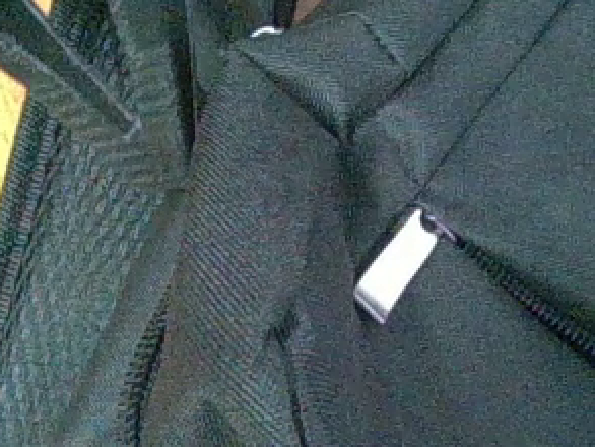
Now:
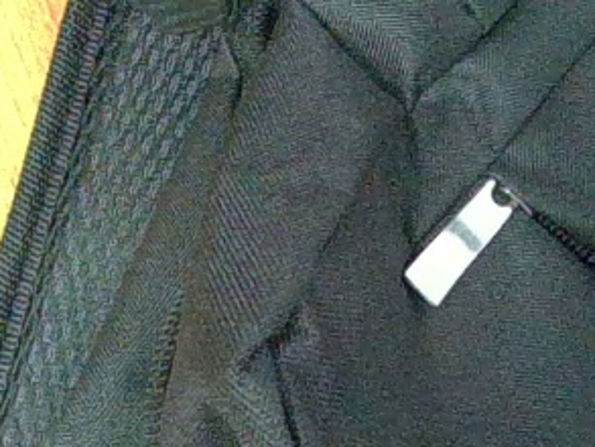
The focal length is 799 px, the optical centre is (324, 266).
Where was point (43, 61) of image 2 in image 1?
[11, 103]
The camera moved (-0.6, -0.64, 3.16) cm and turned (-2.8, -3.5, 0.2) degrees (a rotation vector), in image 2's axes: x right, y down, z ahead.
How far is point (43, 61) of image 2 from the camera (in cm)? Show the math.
Same point in image 1: (11, 103)
Lens distortion: small
Corrected for the turn = (11, 103) rotated by (2.8, 3.5, -0.2) degrees = (62, 67)
Disparity in x = 62 - 43 = 19 px
Pixels from centre = 62 - 324 = -262 px
Depth = (focal length * move right - pixels from centre * move ahead) / disparity = (799 * (-0.6) - (-262) * 3.16) / 19 = (-479.4 - (-827.92)) / 19 = 348.52 / 19 = 18.3 cm
